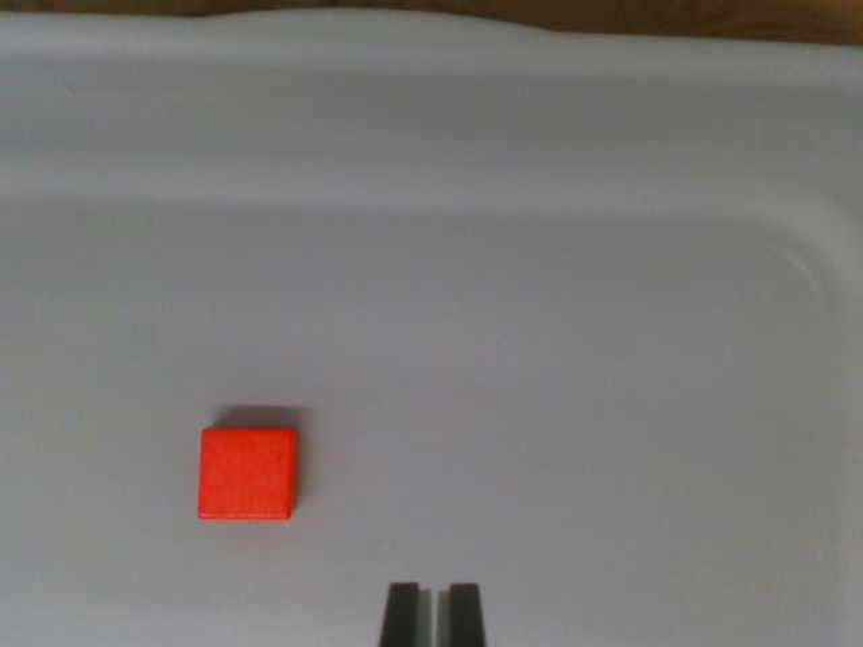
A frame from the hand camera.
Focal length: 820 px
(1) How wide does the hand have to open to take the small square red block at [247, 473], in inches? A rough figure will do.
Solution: 2 in or so.
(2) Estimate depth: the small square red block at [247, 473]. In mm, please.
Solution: The depth is 405 mm.
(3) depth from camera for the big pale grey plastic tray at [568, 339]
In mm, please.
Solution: Maybe 436 mm.
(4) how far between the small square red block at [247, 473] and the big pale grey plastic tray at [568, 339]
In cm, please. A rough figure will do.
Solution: Just about 18 cm.
